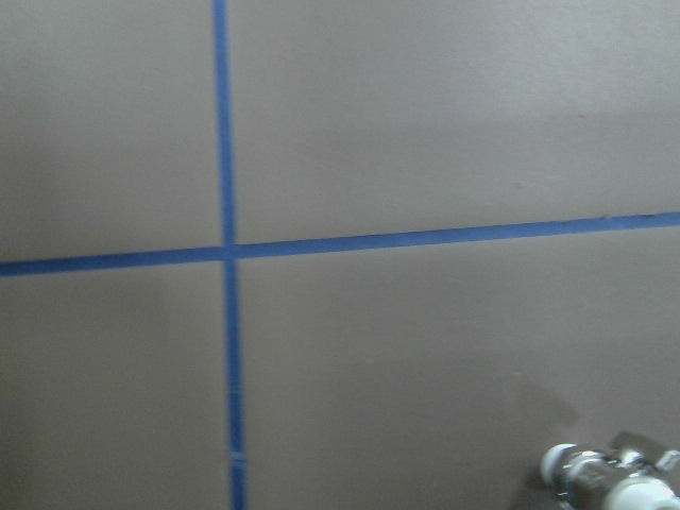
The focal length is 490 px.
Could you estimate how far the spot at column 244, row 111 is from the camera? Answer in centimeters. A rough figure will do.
36 centimeters
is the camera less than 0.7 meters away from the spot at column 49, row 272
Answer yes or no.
Yes
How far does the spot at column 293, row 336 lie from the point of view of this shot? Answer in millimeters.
345 millimeters
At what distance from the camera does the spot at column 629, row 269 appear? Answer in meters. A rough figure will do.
0.36 meters
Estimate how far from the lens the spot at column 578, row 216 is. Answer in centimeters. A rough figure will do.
36 centimeters
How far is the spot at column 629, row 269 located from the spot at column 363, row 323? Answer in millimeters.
198 millimeters
